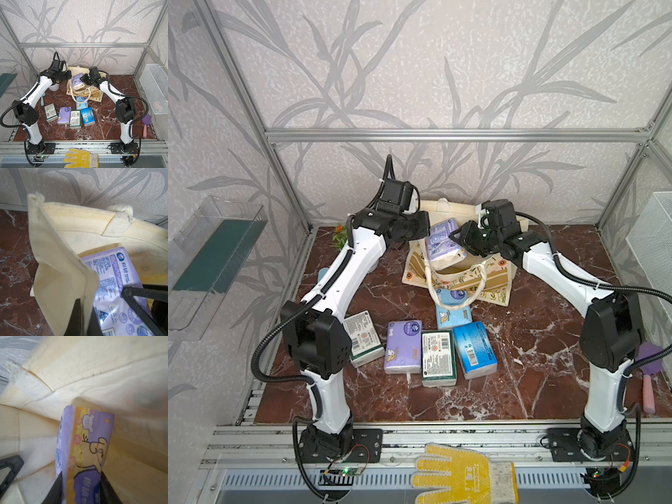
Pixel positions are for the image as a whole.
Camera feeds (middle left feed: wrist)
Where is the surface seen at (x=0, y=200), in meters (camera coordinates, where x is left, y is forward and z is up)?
(0.293, 0.336, 0.170)

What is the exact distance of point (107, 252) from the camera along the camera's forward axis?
0.15m

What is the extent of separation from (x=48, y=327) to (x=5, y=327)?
0.11 m

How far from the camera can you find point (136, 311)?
0.415 ft

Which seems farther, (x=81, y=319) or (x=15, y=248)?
(x=15, y=248)

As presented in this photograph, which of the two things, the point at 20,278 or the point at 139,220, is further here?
the point at 20,278

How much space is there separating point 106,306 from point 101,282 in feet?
0.10

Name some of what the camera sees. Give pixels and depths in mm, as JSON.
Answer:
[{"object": "lilac tissue pack", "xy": [112, 281], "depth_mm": 143}]

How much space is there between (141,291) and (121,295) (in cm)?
2.8

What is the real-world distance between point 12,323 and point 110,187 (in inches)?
20.27

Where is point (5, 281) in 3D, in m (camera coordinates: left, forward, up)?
(0.232, 0.285, -0.081)

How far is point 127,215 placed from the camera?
130mm

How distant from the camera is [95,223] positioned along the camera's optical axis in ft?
0.43

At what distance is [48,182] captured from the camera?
0.992ft

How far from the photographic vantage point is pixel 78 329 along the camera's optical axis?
61 millimetres

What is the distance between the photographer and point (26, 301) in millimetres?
290

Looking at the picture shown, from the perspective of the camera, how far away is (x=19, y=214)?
34.2 centimetres
